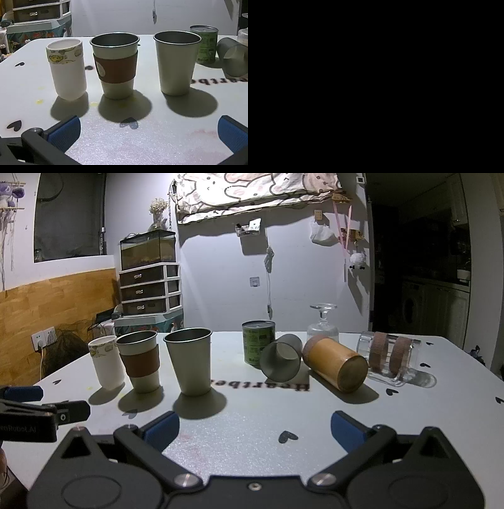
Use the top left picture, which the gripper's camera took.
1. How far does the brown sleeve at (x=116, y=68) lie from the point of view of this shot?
Its depth is about 12.7 inches.
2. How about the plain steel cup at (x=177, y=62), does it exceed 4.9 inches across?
No.
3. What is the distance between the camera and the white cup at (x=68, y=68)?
12.4 inches.
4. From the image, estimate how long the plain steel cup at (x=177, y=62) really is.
It comes to about 4.6 inches.
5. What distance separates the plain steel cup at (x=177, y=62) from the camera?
I'd estimate 13.0 inches.
